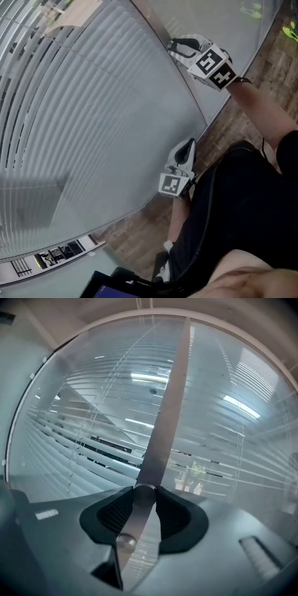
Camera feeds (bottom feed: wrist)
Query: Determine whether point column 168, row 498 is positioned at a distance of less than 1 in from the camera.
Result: No.
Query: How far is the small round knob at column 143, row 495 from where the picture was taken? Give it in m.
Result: The depth is 0.101 m.
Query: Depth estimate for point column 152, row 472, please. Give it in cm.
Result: The depth is 11.4 cm.
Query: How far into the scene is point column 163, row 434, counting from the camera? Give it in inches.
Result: About 4.3 in.
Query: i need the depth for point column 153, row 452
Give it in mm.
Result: About 106 mm.
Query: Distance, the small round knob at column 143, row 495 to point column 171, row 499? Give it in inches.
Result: Just about 1.6 in.
